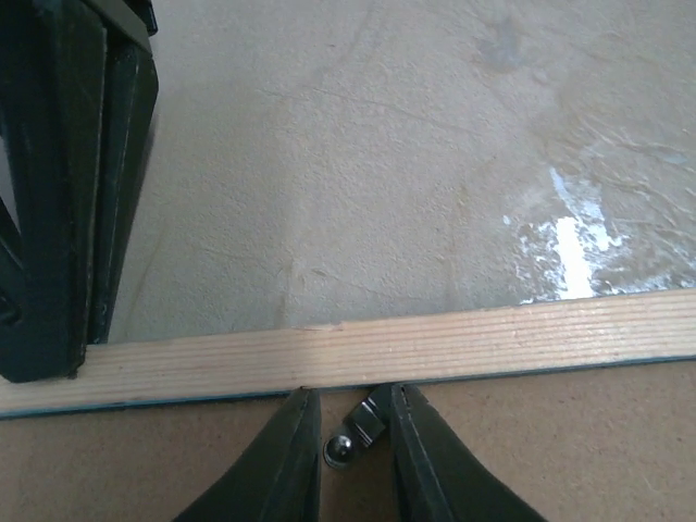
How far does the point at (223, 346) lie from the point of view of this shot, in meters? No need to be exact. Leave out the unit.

0.11

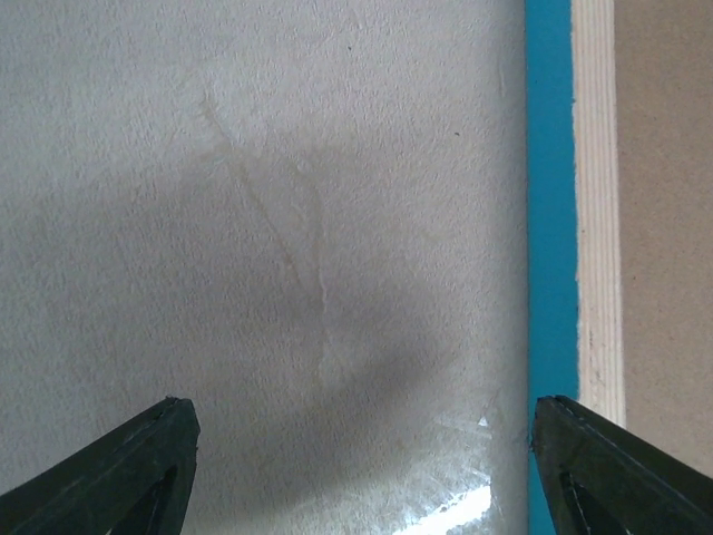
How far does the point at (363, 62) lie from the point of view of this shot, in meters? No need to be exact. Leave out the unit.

0.12

